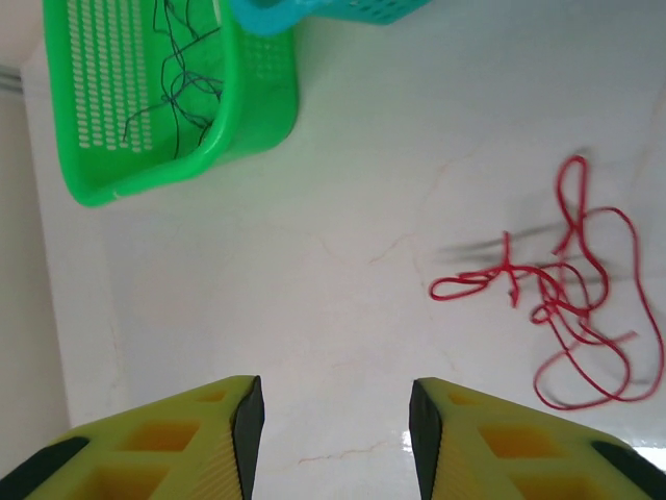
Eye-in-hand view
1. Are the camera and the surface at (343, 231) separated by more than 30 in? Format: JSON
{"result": false}
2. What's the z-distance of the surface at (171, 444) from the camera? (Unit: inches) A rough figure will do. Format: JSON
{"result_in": 3}
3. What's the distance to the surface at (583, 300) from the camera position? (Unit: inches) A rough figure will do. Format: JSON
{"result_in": 9}
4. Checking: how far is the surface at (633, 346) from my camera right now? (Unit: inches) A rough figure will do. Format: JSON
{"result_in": 8}
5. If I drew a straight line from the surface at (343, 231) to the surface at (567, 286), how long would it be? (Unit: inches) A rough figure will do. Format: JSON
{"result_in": 6}
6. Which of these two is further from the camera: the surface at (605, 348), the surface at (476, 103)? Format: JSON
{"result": "surface at (476, 103)"}
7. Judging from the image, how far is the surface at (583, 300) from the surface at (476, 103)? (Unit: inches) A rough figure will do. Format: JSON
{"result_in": 5}
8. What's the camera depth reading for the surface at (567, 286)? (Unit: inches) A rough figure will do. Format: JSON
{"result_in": 9}
